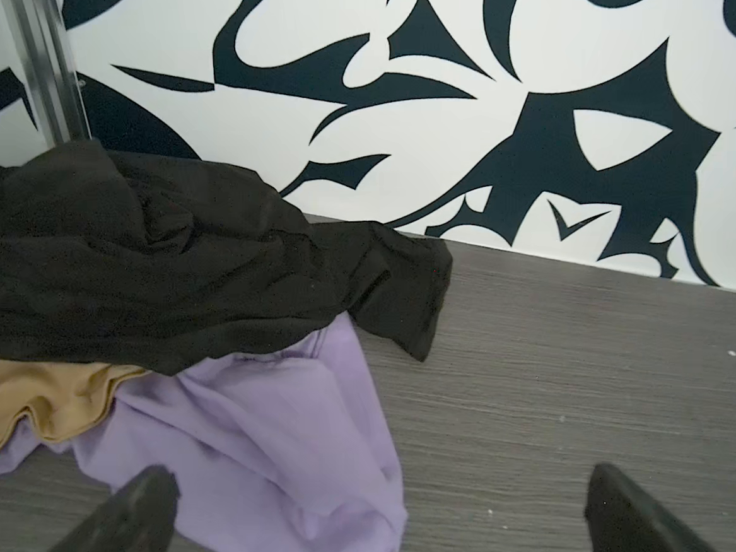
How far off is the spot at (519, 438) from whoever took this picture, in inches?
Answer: I'd say 14.1 inches.
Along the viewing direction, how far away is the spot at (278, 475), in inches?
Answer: 10.7 inches, roughly.
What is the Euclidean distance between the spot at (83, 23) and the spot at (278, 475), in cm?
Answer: I get 43.4 centimetres.
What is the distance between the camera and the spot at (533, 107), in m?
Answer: 0.448 metres or so.
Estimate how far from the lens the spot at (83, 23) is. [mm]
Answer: I'd say 406 millimetres.
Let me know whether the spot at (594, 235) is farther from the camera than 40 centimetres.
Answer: Yes
